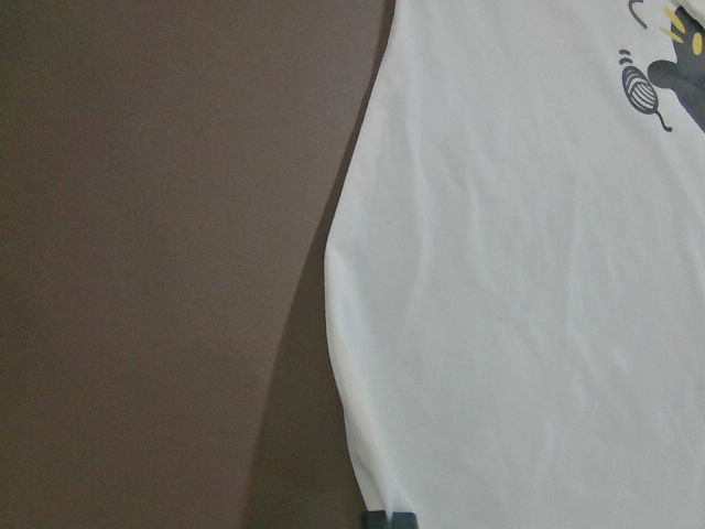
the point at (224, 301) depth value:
18 cm.
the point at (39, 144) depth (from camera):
16 cm.
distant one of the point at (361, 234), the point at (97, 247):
The point at (361, 234).
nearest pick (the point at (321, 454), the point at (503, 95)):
The point at (321, 454).
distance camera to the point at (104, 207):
17 cm.
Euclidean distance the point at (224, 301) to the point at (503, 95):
17 cm.
